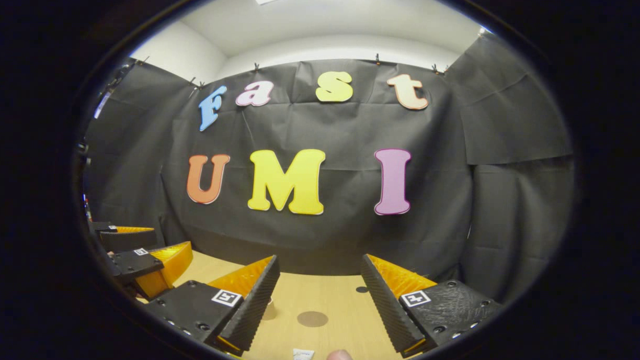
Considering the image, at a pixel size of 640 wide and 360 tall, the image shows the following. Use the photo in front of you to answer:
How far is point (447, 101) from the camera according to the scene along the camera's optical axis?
646mm

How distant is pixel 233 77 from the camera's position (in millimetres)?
867

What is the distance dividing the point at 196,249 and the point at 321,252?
2.344ft

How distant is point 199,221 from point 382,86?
1.311 m

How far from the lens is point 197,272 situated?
1.604 feet

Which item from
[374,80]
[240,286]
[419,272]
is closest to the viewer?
[240,286]

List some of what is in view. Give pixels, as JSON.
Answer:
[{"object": "flat round brown coaster", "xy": [312, 318]}]

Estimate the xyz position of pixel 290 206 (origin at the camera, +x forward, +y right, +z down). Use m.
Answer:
(0.708, -0.127, 0.128)

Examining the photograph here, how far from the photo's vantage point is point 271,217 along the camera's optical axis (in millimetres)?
702

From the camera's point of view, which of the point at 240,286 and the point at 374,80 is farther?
the point at 374,80

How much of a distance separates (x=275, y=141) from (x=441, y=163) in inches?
31.50

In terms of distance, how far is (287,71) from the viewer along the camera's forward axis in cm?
84.1

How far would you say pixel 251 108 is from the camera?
82.8 centimetres

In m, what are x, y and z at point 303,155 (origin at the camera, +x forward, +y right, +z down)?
(0.751, -0.074, -0.127)

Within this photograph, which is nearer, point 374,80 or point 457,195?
point 457,195

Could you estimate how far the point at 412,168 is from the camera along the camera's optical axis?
2.168 ft

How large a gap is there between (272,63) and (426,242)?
5.237ft

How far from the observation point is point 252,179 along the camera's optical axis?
2.444 feet
